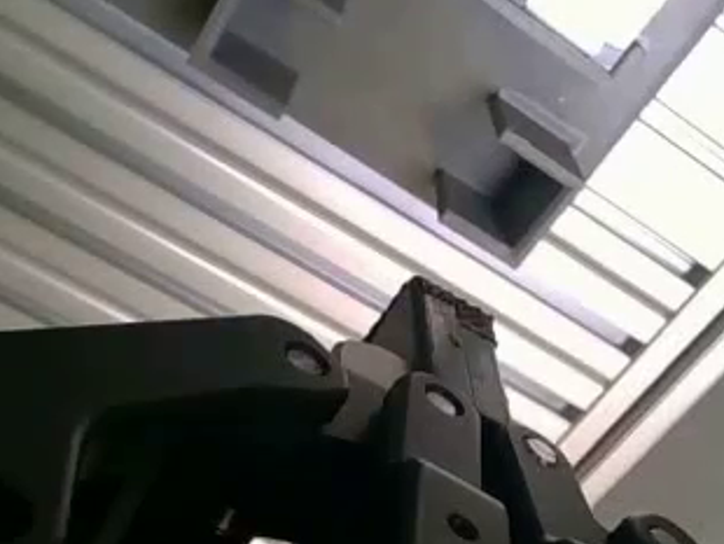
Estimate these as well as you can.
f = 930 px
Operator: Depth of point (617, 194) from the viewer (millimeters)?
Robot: Its depth is about 350 mm.
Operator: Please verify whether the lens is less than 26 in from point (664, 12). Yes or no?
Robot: yes
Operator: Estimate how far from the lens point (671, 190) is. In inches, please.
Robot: Depth: 13.7 in.
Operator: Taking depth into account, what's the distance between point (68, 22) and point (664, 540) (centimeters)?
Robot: That's roughly 28.4 cm.
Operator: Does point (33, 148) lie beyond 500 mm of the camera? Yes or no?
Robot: no
